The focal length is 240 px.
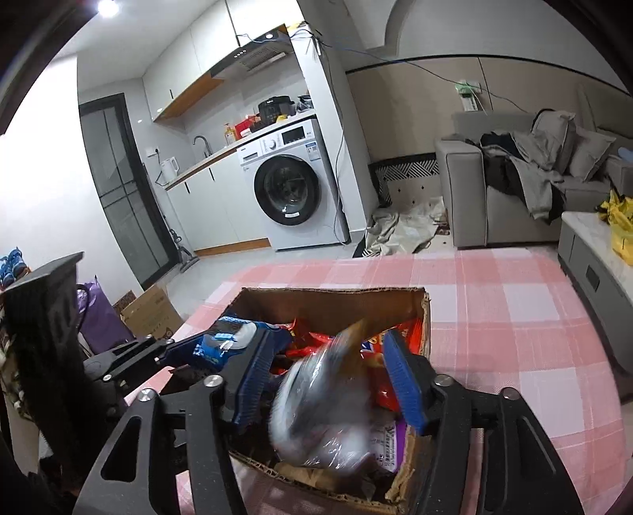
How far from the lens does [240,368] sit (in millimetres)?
90

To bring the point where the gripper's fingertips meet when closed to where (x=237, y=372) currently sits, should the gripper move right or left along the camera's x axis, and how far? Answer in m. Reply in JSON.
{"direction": "left", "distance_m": 0.037}

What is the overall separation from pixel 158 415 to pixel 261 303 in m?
0.25

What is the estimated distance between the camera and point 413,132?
1813mm

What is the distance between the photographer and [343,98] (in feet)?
5.32

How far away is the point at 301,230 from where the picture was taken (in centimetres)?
210.0

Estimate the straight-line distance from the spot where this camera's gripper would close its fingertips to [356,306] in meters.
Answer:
0.13

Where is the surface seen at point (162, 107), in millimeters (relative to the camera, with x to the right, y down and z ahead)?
(-2138, -2149, 2032)

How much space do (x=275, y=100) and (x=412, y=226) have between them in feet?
5.55

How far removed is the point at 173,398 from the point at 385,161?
7.662ft

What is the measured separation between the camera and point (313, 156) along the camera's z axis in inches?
65.84

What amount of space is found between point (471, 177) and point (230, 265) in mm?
2267

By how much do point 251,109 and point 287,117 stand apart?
0.83 m

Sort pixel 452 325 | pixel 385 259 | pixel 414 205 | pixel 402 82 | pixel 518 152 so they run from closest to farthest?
pixel 452 325, pixel 385 259, pixel 518 152, pixel 402 82, pixel 414 205

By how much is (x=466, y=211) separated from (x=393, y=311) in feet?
4.44

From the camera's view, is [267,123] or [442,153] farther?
[267,123]

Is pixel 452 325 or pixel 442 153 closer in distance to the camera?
pixel 452 325

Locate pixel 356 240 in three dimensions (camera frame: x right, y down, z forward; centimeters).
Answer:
(24.8, -27.5, 201.2)

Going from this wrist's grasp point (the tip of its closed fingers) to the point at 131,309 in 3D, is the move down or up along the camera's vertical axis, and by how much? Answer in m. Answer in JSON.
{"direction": "down", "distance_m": 0.207}

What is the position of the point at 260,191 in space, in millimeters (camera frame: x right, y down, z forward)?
(-563, -689, 1911)

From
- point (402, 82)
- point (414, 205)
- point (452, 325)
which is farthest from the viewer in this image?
point (414, 205)

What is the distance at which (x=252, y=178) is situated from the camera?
1931 mm

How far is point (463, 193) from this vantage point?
121.3 cm

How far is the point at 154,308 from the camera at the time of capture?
1343 mm

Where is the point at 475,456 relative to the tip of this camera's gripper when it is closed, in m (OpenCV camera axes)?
(0.148, 0.148, 0.027)

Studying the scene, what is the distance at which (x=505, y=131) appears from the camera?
1.31 m

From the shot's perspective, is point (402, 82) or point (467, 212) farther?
point (402, 82)
